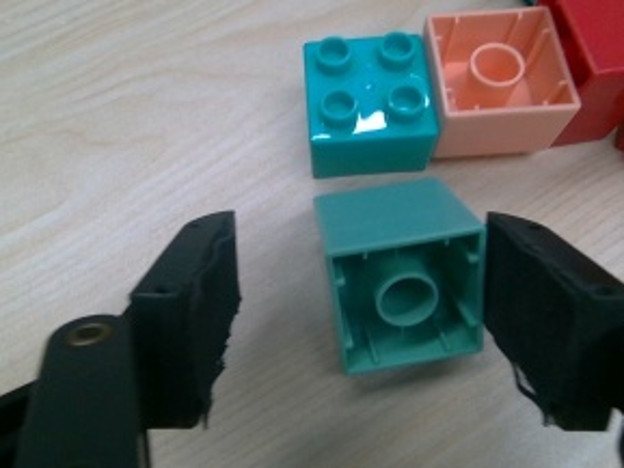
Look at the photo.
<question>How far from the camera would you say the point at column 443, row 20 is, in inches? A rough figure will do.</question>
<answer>5 in</answer>
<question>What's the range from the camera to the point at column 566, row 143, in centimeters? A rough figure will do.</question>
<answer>13 cm</answer>
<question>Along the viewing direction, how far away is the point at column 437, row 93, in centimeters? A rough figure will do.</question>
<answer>11 cm</answer>
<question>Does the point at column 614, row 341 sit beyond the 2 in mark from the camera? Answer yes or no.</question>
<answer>Yes</answer>
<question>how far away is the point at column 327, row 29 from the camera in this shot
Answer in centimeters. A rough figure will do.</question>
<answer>15 cm</answer>
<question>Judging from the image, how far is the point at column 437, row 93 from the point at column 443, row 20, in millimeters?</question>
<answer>21 mm</answer>
